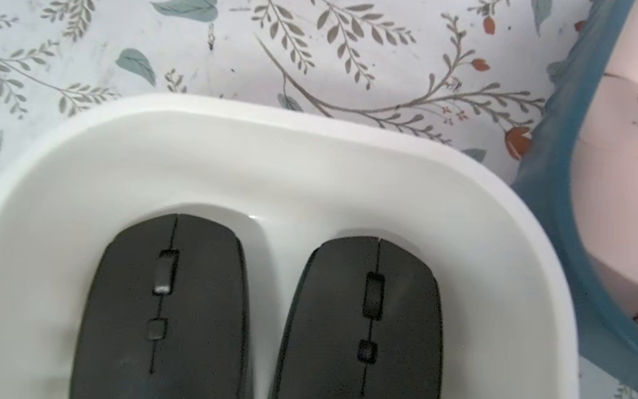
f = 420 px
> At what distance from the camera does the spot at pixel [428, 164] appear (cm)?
Roughly 13.8 cm
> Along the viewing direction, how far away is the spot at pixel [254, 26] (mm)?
Roughly 216 mm
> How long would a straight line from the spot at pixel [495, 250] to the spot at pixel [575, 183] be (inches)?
Roughly 2.1 in
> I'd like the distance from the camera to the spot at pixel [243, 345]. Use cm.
Roughly 14.7 cm
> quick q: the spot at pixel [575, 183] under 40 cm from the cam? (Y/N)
Y
